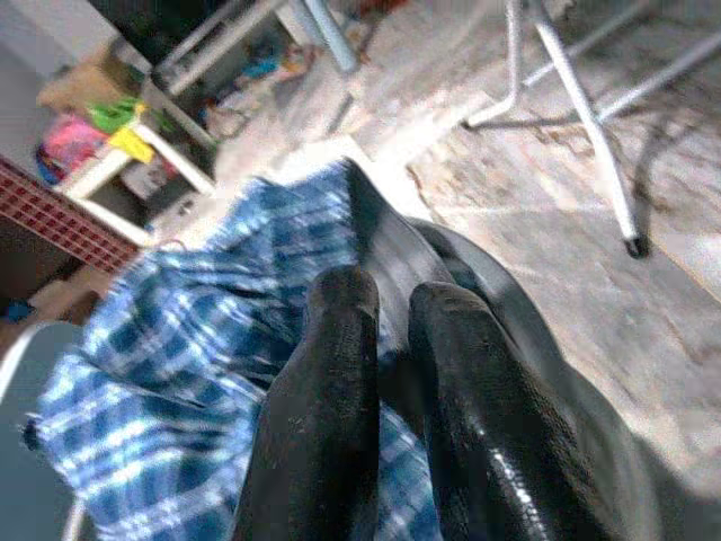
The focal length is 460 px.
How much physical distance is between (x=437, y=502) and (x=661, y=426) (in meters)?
0.728

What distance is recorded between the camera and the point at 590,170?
0.926m

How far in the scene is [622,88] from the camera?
0.997 m

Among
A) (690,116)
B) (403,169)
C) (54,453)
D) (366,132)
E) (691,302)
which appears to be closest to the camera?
(54,453)

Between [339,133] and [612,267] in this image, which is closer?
[612,267]

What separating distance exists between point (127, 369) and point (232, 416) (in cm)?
6.4

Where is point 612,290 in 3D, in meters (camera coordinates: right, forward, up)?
(0.424, 0.776, -0.036)

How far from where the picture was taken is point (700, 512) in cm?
57.5

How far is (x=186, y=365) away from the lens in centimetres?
19.8

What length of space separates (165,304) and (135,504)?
88 mm

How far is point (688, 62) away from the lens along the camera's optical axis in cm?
80.2

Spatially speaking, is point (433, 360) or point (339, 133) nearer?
point (433, 360)

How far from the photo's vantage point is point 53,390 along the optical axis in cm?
22.1

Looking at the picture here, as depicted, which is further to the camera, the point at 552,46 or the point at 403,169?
the point at 403,169

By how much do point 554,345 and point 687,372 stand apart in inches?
23.24

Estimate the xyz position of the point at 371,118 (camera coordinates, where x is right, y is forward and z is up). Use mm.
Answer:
(23, 1489, 489)

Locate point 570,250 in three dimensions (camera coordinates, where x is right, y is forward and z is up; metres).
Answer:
(0.388, 0.855, 0.034)

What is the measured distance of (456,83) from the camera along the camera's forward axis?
134.8 centimetres

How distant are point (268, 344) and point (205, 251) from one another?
0.065m

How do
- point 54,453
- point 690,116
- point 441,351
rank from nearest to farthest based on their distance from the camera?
point 441,351
point 54,453
point 690,116

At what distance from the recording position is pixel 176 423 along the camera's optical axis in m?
0.177

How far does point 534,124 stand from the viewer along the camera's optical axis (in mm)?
1083

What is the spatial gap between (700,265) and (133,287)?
822 mm
